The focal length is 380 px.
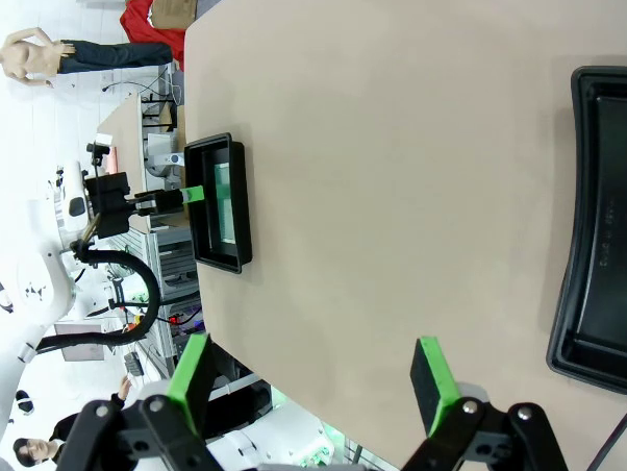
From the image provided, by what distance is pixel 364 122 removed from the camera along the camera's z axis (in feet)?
1.08

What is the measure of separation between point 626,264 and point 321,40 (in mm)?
338

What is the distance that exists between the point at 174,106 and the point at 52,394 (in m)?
2.60

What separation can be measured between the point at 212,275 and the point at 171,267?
65.01 inches

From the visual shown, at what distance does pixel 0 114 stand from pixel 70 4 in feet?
3.68

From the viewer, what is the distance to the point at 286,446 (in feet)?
2.06

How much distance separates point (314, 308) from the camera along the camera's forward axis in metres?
0.43

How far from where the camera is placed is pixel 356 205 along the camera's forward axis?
35.4cm

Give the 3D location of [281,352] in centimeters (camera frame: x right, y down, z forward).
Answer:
(-4.4, 16.3, 50.0)

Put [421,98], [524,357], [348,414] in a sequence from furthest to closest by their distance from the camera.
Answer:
[348,414] → [421,98] → [524,357]

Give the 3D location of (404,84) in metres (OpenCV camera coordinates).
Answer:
(0.077, -0.126, 0.289)

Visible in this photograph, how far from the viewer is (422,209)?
0.30 metres

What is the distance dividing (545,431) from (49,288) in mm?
516

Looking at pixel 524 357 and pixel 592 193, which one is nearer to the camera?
pixel 592 193

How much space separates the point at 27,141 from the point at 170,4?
1.53 meters

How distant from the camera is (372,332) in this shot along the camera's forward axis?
36.4cm

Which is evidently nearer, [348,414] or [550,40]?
[550,40]

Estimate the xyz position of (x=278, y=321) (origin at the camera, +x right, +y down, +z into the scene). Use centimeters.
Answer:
(-4.7, 11.5, 49.0)

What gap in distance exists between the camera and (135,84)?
9.385ft

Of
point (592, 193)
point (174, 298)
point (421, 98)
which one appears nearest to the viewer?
point (592, 193)

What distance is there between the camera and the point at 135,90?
9.422 feet

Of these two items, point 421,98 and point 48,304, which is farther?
point 48,304

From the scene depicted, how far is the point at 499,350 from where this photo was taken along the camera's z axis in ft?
0.85
